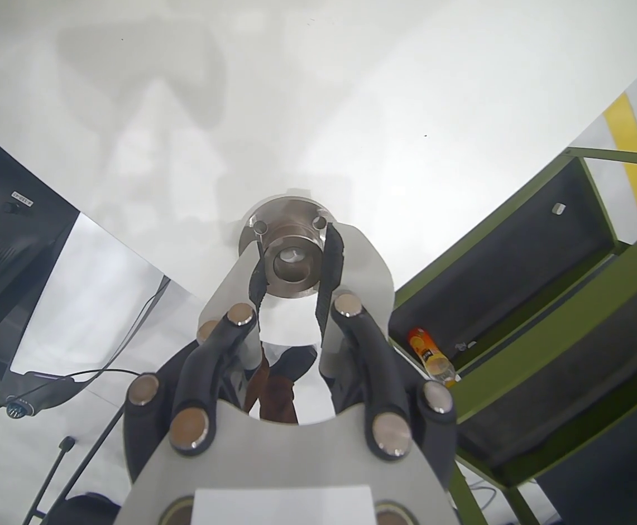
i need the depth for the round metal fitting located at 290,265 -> It's roughly 12 centimeters from the lens.
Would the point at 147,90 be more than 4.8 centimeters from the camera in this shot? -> Yes.
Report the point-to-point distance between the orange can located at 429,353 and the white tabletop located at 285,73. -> That's roughly 78 centimeters.
